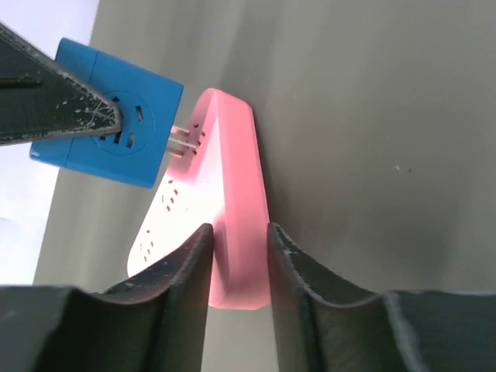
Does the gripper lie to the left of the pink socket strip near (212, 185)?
no
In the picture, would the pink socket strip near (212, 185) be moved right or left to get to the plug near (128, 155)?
left
